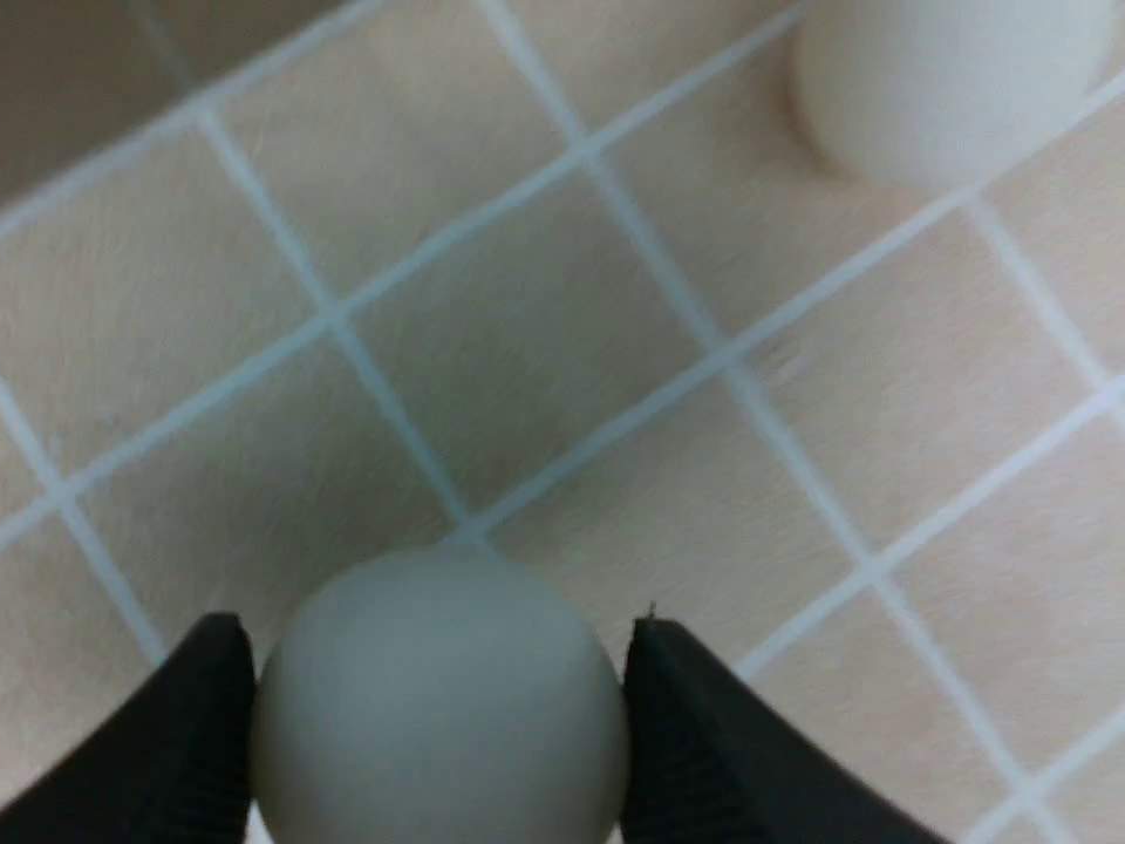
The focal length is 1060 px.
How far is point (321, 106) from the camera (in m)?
0.170
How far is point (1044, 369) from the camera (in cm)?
17.0
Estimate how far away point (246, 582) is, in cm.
15.5
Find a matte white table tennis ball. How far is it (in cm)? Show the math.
Pixel: (441, 725)
Endpoints: (258, 696), (621, 696)
Size in the image = 621 - 258 = 363 px
Physical size ~ 3.7 cm
Depth = focal length * physical size / size in the image = 1060 * 3.7 / 363 = 10.8 cm
